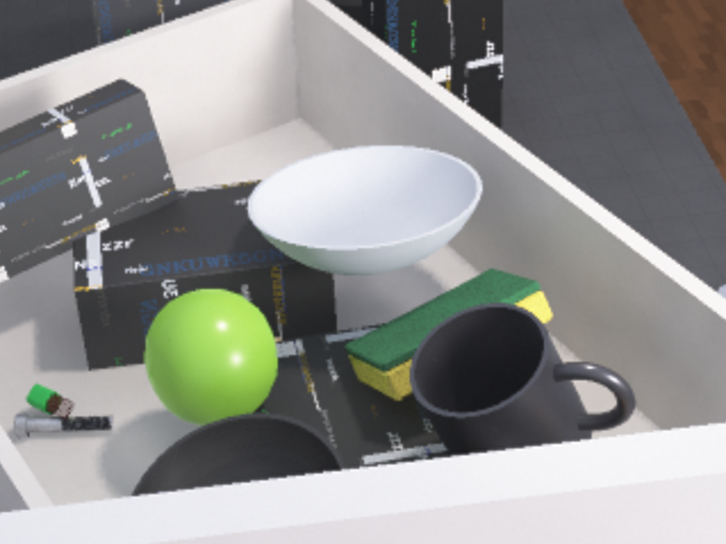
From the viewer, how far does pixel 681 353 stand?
102.8cm

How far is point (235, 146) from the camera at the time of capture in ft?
4.422

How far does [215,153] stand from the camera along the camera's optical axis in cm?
134.2

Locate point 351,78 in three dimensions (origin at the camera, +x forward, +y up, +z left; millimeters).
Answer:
(1272, 143, 9)

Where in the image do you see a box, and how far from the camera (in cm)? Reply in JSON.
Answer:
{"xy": [37, 190], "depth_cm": 111.7}

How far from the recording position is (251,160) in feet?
4.369

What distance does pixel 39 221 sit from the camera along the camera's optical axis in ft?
3.690

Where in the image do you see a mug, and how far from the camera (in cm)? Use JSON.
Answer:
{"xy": [497, 367], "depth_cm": 101.3}

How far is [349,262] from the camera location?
1.042 meters

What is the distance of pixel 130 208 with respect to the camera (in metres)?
1.155

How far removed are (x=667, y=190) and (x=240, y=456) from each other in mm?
450

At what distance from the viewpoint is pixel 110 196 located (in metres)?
1.145

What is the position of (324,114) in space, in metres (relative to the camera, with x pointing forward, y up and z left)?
(1.336, 0.122, 0.030)

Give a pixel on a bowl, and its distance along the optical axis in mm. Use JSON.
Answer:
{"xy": [365, 208], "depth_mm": 1148}
